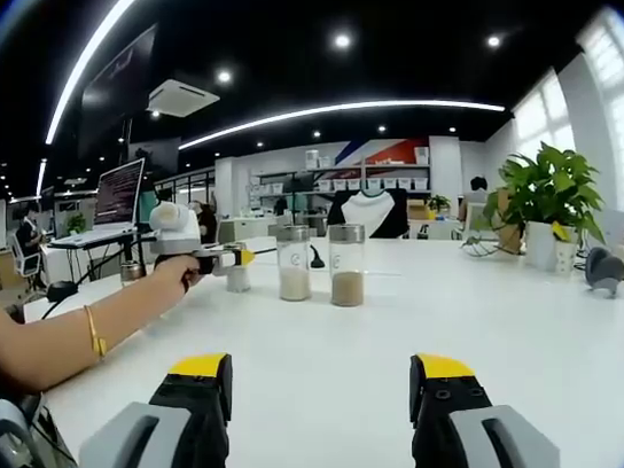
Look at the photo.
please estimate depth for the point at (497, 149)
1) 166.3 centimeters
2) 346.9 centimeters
2
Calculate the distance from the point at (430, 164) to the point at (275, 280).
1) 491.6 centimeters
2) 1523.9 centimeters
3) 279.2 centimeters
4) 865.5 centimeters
1
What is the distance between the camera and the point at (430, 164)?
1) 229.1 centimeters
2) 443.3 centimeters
2
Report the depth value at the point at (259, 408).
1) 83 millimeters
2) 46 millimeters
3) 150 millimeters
3
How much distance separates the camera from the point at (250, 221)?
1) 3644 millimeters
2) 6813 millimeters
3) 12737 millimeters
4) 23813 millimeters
1
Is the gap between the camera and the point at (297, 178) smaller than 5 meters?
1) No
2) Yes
2
